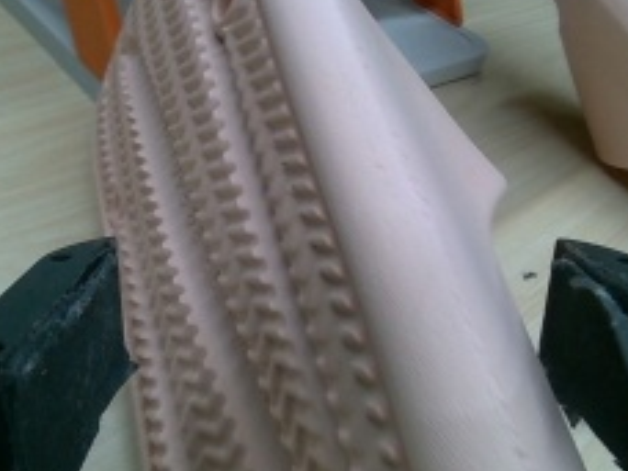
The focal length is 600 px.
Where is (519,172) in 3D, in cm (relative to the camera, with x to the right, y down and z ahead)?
(10.2, -3.1, 30.3)

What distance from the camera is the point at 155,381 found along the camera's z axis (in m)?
0.123

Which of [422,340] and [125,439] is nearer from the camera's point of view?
[422,340]

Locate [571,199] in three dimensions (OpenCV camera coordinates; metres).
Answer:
(0.124, -0.017, 0.296)

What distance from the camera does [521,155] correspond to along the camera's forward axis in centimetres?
31.4

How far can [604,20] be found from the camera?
0.275 metres

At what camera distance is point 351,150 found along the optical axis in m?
0.088

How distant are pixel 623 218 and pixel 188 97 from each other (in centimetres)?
24.4

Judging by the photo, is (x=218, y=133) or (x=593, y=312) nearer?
(x=593, y=312)

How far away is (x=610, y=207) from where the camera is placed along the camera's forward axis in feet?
0.986

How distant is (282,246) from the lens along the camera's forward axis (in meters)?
0.094

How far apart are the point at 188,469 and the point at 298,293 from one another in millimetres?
43

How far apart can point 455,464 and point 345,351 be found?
0.020 metres

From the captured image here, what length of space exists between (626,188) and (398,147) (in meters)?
0.277

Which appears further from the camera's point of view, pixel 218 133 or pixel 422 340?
pixel 218 133

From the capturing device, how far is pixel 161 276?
0.128 metres

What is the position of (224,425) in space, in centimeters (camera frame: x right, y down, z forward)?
(-1.5, 3.1, 9.8)

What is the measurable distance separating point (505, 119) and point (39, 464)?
0.319 m

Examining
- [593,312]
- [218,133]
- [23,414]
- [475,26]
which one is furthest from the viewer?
[475,26]

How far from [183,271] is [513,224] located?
0.612ft

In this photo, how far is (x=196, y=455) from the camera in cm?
10.4

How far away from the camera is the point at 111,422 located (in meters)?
0.152

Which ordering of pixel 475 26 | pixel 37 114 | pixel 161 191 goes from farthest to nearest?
pixel 475 26, pixel 37 114, pixel 161 191
